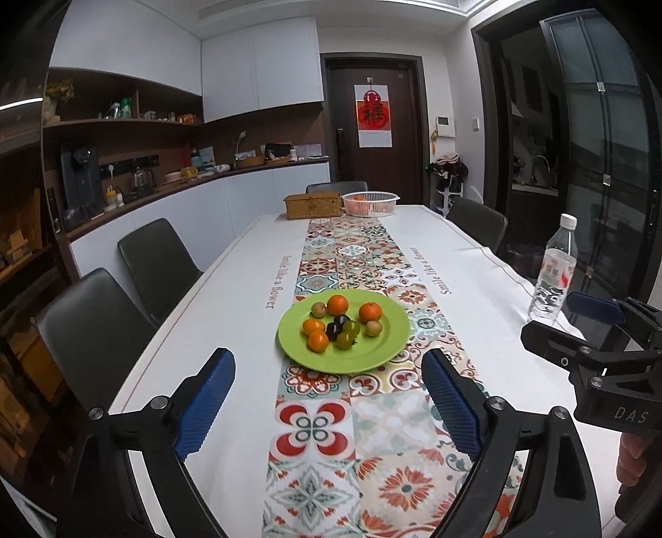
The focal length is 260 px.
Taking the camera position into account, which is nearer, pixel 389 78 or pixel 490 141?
pixel 490 141

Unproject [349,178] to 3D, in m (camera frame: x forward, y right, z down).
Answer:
(2.377, 0.211, -1.018)

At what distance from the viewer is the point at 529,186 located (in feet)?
5.43

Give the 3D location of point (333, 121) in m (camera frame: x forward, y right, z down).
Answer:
(2.089, 0.053, -1.526)

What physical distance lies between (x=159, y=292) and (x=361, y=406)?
3.235ft

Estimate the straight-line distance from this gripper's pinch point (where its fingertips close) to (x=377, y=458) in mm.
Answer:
196

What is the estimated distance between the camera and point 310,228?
0.99 meters

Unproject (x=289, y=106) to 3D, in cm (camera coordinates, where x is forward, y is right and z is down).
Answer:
(168.4, -31.2, -141.1)

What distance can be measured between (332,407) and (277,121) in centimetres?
231.6

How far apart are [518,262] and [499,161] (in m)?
0.88

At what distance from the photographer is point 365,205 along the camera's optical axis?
104.5 cm

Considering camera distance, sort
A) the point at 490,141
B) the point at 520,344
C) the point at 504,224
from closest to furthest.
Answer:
the point at 520,344, the point at 504,224, the point at 490,141

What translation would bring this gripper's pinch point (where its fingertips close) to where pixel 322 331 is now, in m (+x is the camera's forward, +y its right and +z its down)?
(0.266, -0.009, 0.044)

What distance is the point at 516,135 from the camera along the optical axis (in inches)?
72.25

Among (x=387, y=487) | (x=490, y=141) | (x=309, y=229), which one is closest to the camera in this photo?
(x=387, y=487)

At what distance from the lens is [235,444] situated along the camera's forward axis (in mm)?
250

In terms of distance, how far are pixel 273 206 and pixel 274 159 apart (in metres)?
0.40

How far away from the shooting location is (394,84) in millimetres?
1895

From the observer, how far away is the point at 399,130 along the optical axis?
6.995 feet

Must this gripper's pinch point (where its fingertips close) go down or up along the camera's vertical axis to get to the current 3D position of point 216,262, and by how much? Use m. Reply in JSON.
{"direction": "up", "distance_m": 0.097}

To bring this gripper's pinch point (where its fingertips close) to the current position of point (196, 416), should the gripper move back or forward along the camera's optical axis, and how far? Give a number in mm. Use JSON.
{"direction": "back", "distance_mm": 57}

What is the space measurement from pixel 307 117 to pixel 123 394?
231.6 cm

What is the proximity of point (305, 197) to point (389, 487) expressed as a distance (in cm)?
109.4

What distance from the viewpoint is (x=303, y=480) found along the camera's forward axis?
210mm

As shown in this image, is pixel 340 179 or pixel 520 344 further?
pixel 340 179

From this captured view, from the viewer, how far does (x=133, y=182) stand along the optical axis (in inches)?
47.78

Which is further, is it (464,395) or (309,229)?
(309,229)
